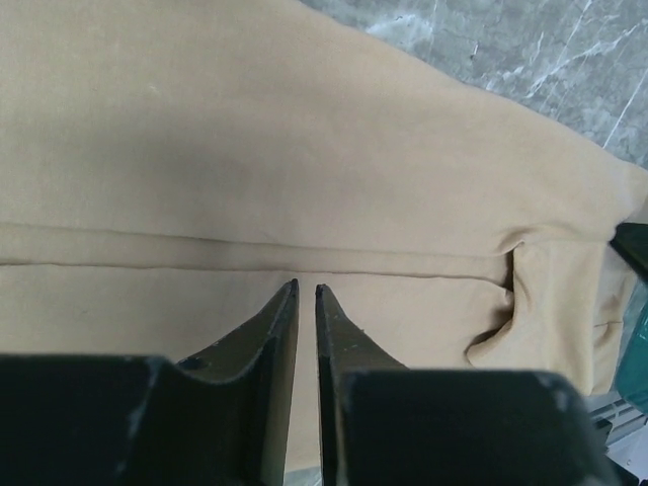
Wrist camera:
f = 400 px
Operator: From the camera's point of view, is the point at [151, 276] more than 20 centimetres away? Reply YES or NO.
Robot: NO
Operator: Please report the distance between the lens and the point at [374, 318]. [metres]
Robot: Maybe 0.226 metres.
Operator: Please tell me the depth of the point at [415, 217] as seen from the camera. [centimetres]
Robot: Its depth is about 21.9 centimetres.
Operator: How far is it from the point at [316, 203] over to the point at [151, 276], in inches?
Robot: Estimated: 3.1 inches.
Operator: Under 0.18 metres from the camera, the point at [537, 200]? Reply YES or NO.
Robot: NO
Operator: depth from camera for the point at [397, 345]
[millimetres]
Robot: Depth: 244 millimetres.
